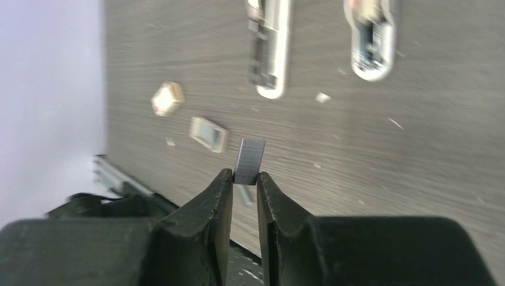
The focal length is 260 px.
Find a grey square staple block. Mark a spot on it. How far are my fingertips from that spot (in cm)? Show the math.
Where the fingertips would meet: pixel (244, 177), depth ~ 14.9 cm
Grey square staple block: pixel (249, 159), depth ~ 14.6 cm
Forward = object depth - fingertip depth = 14.6 - 14.9 = -0.3 cm
Right of the fingertips ~ 0.3 cm
Down from the fingertips ~ -1.0 cm
Total distance = sqrt(forward**2 + right**2 + down**2) = sqrt((-0.3)**2 + 0.3**2 + (-1.0)**2) = 1.1 cm
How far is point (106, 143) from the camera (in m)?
0.651
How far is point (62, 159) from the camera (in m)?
0.663
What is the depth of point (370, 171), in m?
0.208
